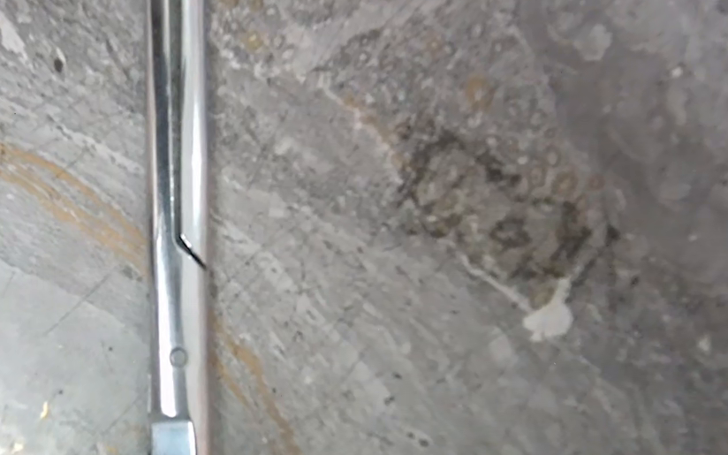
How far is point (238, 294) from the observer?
108 mm

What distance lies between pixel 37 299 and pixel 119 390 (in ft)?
0.074

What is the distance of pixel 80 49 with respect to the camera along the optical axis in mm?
104

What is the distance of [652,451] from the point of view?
125 millimetres

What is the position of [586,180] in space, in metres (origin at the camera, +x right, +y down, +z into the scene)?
(0.035, -0.007, 0.126)

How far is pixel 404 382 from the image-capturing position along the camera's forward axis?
11.5cm

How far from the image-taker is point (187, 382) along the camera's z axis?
0.103 meters

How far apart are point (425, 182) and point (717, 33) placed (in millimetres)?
53

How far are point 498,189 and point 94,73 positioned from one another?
0.249 ft

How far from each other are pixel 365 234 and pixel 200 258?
3.0 cm

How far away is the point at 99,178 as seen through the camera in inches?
4.07

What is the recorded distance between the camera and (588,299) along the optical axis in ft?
0.408

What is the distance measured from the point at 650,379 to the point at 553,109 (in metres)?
0.047

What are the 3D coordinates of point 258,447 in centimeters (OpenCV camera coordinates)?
(-1.9, 3.8, 10.7)

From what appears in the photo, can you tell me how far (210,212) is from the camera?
0.355 ft

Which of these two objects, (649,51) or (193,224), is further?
(649,51)

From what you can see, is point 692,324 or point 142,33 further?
point 692,324

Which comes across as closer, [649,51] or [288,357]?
[288,357]

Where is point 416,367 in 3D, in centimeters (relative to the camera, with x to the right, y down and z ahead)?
(0.8, 2.4, 11.6)

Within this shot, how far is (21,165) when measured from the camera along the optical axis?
0.326ft
